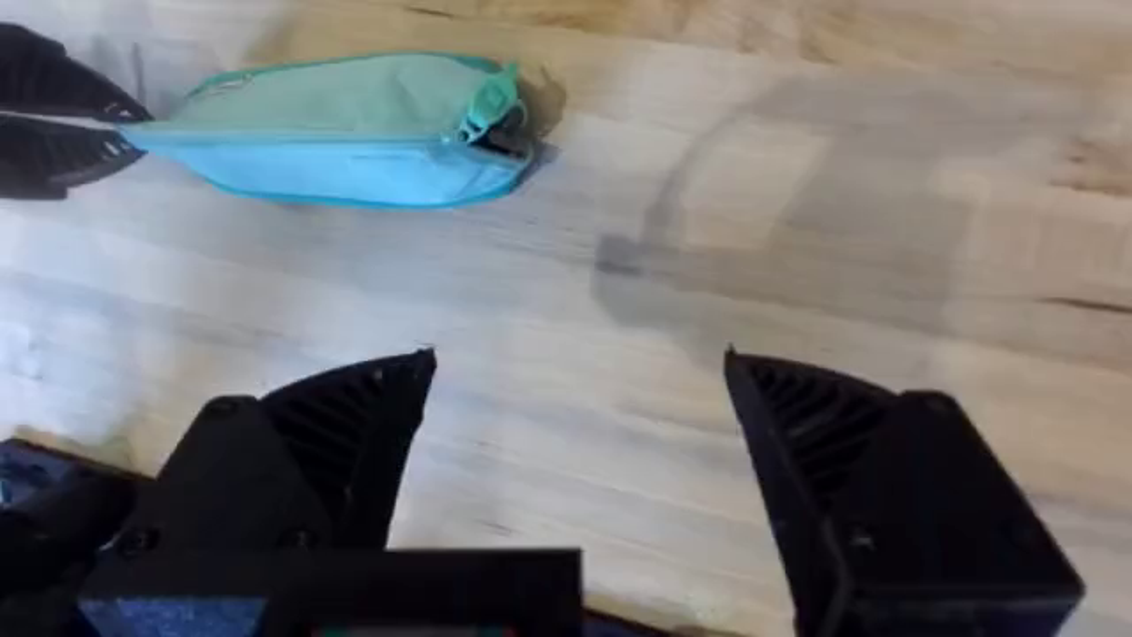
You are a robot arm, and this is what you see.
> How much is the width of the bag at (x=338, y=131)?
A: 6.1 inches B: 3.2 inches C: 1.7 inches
B
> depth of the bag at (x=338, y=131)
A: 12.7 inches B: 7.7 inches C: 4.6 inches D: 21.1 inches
A
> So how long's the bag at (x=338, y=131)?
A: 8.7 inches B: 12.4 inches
A
